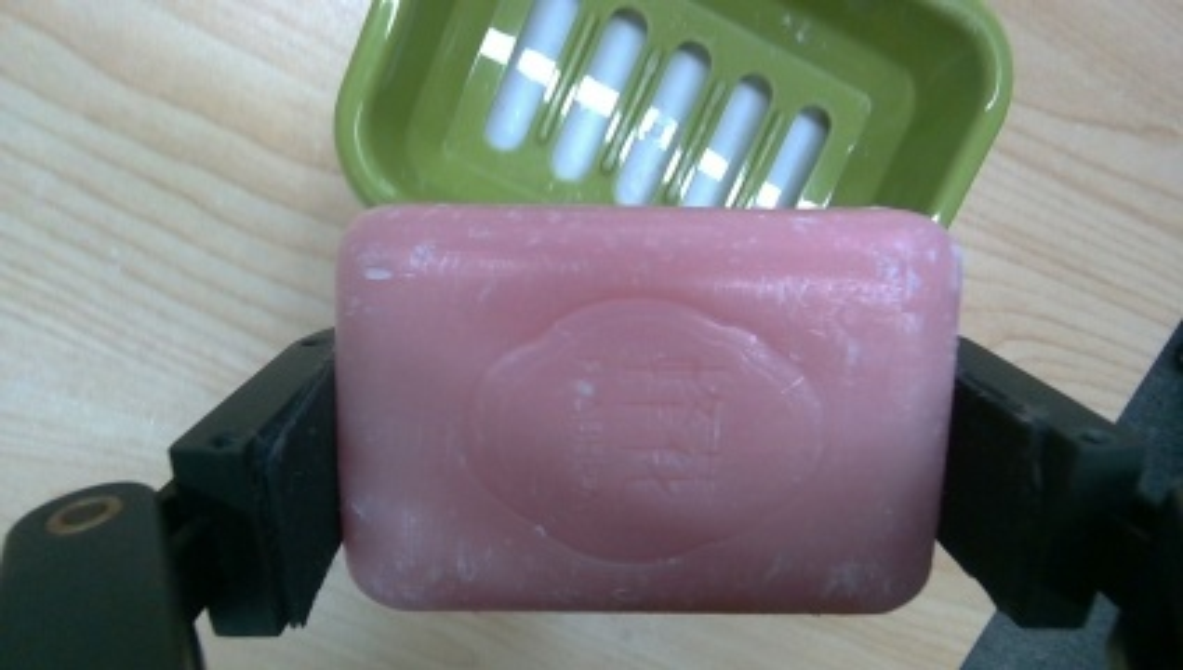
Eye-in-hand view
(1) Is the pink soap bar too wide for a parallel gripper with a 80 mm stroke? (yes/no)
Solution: No.
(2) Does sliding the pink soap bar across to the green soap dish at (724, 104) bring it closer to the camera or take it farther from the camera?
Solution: Farther.
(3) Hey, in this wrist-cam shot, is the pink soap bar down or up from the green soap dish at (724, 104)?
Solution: Down.
